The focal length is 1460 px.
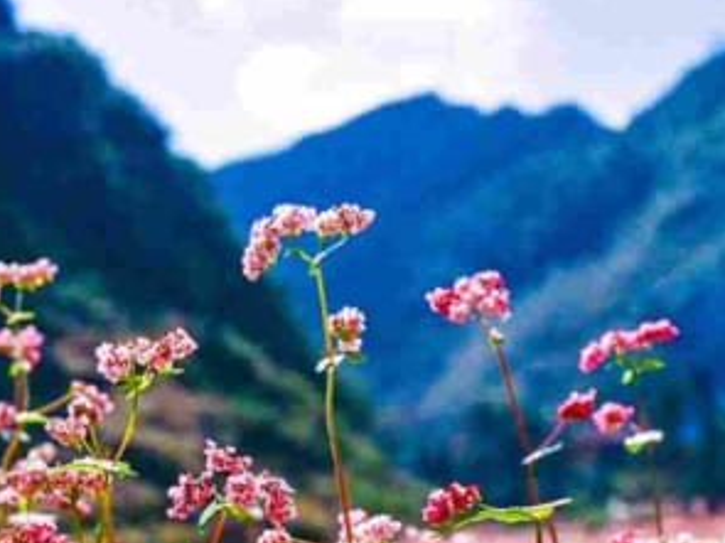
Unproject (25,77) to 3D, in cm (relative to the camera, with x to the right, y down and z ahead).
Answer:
(-1419, -819, 6276)

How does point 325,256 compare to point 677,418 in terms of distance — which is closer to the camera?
point 325,256

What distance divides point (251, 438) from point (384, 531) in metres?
39.4

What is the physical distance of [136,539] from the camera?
2494cm

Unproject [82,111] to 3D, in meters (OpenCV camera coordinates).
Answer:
(-12.04, -6.88, 63.88)

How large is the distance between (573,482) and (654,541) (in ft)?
240

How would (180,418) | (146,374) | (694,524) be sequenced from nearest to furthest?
(146,374)
(694,524)
(180,418)

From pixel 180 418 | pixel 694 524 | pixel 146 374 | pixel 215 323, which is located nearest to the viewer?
pixel 146 374

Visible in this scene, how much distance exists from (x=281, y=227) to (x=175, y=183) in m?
62.0

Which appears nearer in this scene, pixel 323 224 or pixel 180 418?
pixel 323 224

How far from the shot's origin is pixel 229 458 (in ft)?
12.4

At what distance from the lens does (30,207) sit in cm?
5704

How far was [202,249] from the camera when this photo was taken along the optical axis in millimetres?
62445

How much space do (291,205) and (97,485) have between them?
87cm

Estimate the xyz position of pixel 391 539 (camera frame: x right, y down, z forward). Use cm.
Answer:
(8, 71, 388)

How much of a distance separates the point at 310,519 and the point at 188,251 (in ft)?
96.0

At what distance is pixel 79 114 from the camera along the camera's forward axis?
2502 inches

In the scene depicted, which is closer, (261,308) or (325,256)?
(325,256)

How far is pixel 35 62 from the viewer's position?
63.5 m

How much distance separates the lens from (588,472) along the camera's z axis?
7587 cm

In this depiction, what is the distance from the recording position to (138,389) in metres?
3.52

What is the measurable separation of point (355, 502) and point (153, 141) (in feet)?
108

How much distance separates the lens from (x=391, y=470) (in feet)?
173
